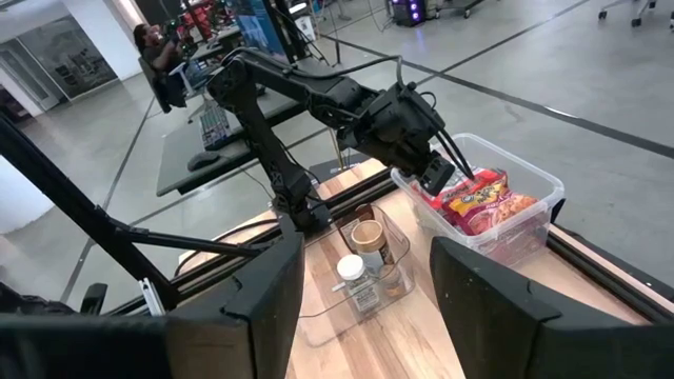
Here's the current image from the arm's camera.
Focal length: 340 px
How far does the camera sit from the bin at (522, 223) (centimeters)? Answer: 51.5 centimeters.
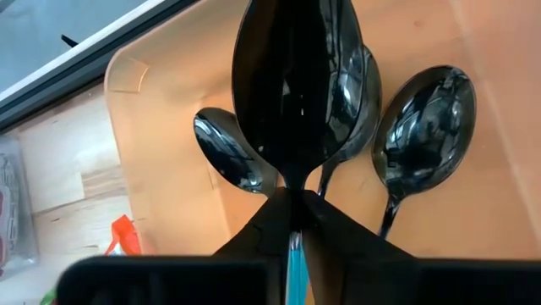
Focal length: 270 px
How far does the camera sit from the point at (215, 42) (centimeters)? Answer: 15.5 centimeters.
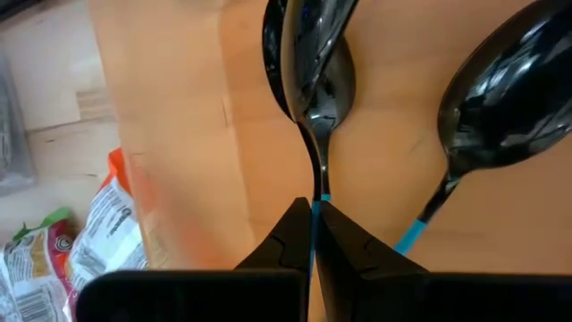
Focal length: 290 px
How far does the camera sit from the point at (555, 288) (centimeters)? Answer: 3.5 centimeters.
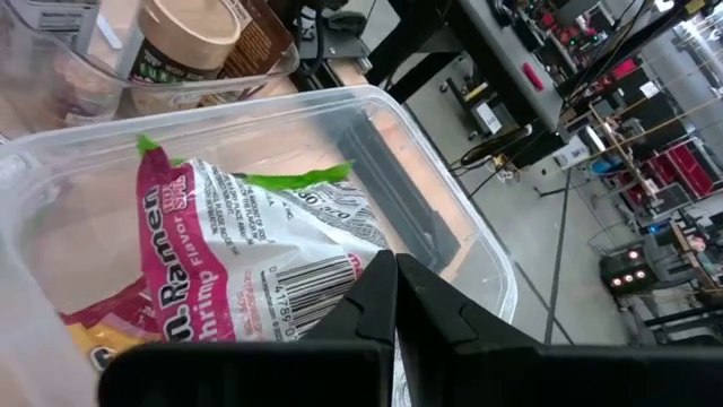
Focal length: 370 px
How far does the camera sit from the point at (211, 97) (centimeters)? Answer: 25.9 centimeters.
